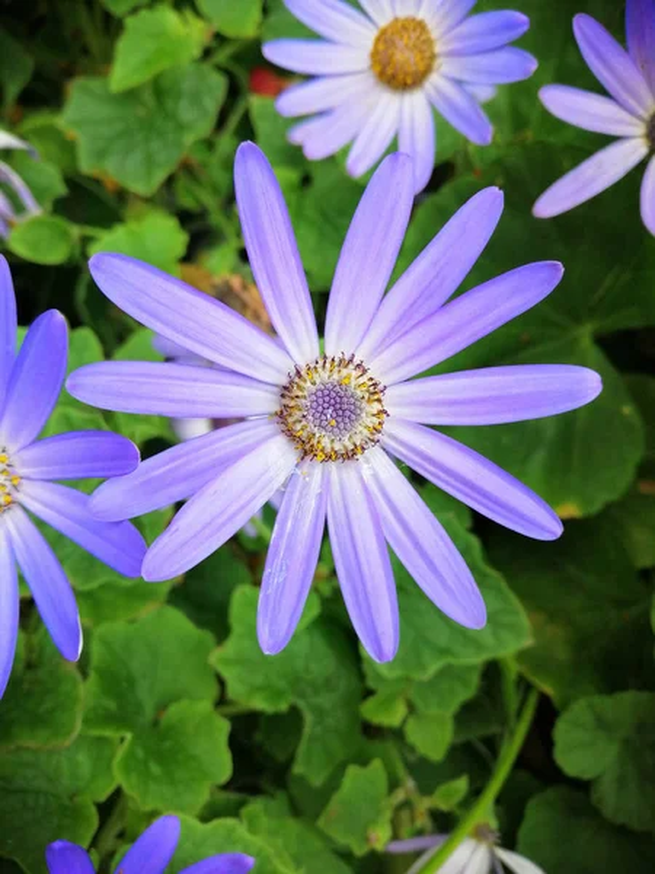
How wide is the purple daisy flower @ (335, 405) where the fingers would close on it?
[A] 0.106 m [B] 0.373 m [C] 0.056 m [D] 0.199 m
C
Give your best guess for how wide the flower center disc @ (332, 410) is.
0.012 m
How long is the purple petal @ (275, 254)?
[A] 0.151 m [B] 0.082 m [C] 0.044 m [D] 0.024 m
D
For the white and purple petal @ (495, 394) and the green leaf @ (297, 683), whose distance to the camera is larger?
[A] the white and purple petal [B] the green leaf
B
What would the white and purple petal @ (495, 394) measure tip to tip?
0.023 m
open gripper how much for the white and purple petal @ (495, 394)?
0.006 m
How far is the purple petal @ (275, 254) from me, looking through this camera?
[A] 0.299 m [B] 0.653 m [C] 1.426 m [D] 0.137 m
D
